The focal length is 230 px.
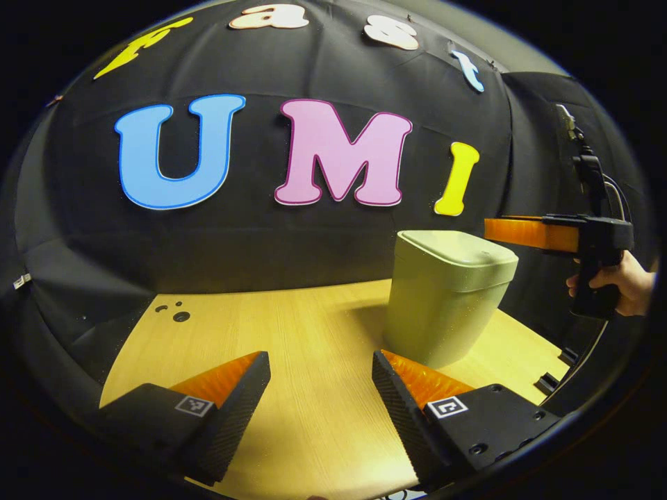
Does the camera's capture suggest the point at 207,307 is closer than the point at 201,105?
No

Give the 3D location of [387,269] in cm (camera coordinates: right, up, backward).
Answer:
(17.9, -7.3, -71.8)

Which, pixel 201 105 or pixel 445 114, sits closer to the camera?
pixel 201 105

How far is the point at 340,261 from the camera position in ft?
2.160

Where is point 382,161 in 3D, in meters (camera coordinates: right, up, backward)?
(0.132, 0.265, -0.536)

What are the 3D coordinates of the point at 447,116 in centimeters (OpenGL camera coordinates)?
(37.6, 48.9, -52.4)

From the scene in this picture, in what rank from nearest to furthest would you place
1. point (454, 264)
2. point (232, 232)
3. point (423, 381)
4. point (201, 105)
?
point (423, 381) < point (454, 264) < point (201, 105) < point (232, 232)

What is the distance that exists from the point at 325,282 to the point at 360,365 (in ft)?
1.103

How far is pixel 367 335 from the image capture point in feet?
1.618

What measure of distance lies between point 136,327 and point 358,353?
1.949ft

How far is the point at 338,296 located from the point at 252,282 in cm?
26.2

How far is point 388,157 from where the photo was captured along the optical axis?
0.534 metres

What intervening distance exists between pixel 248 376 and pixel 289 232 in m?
0.485

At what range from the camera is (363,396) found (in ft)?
1.048

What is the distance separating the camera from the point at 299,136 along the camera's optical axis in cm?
45.1

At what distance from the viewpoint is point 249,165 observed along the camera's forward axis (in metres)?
0.448

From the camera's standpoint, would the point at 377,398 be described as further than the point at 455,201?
No

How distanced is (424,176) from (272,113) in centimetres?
46.6

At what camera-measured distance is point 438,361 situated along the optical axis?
0.374m

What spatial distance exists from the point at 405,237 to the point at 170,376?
58.2 centimetres

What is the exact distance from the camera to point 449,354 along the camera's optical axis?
0.374m

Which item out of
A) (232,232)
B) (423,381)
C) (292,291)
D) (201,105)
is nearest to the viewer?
(423,381)

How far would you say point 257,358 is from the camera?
5.10 inches
